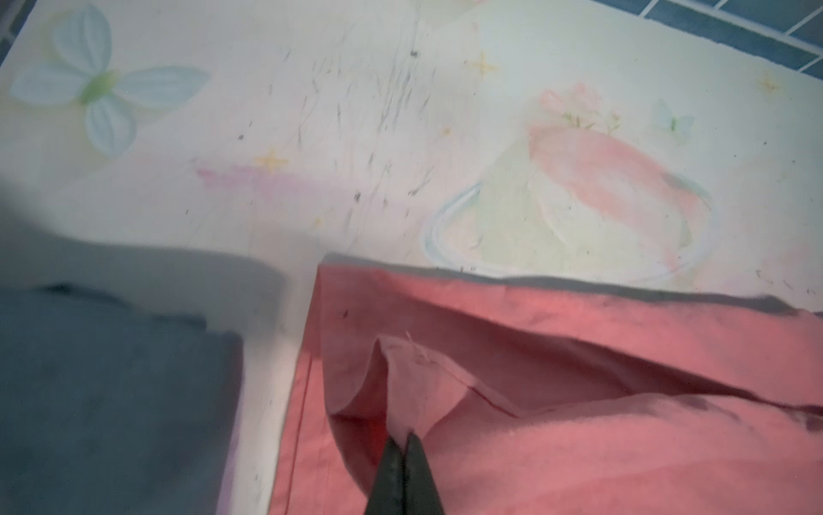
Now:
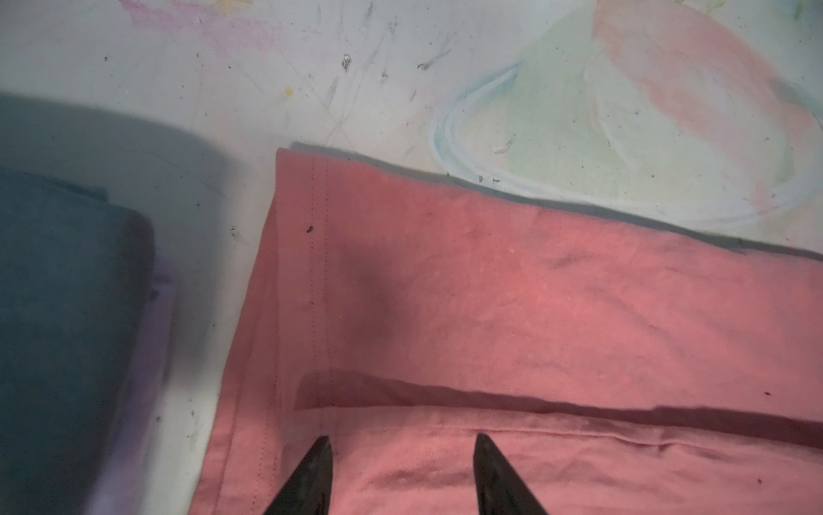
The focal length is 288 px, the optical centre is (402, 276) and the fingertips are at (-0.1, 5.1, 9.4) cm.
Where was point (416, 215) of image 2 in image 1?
[418, 299]
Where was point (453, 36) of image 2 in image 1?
[431, 170]
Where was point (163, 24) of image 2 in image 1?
[226, 184]
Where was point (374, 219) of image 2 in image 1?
[388, 306]
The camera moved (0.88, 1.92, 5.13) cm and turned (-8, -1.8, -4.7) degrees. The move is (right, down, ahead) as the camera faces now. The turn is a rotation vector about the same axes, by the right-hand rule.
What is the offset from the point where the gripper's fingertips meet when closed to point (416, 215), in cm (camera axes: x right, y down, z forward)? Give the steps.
Match in image 1: (418, 299)
Lens distortion: small, but non-square pixels can throw off triangulation
Estimated depth ≈ 14.8 cm
Right of the camera ≈ 0.7 cm
Down from the camera ≈ -2.9 cm
Offset = (right, down, depth) - fingertips = (0.7, -2.9, 14.8) - (-0.1, 5.1, 9.4) = (0.8, -8.0, 5.4) cm
If I closed now, would that point be between the fingertips? no
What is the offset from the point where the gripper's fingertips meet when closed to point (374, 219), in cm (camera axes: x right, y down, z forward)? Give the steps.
Match in image 1: (388, 306)
Lens distortion: small, but non-square pixels can throw off triangulation
Estimated depth ≈ 14.6 cm
Right of the camera ≈ -1.4 cm
Down from the camera ≈ -2.7 cm
Offset = (right, down, depth) - fingertips = (-1.4, -2.7, 14.6) - (-0.1, 5.1, 9.4) = (-1.3, -7.8, 5.2) cm
If I closed now, would that point be between the fingertips? no
